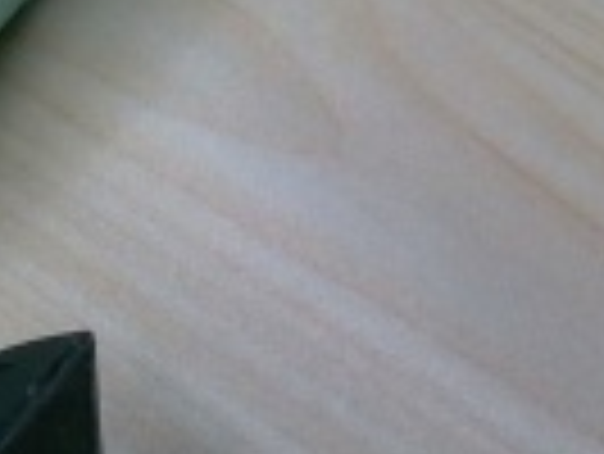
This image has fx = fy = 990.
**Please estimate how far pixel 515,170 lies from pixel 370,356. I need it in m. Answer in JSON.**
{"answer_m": 0.03}

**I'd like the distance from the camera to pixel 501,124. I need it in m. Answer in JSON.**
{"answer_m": 0.13}

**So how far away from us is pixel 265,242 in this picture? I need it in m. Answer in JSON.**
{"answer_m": 0.12}

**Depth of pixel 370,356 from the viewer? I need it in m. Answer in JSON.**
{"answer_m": 0.11}

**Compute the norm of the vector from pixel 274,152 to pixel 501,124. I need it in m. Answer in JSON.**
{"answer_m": 0.03}

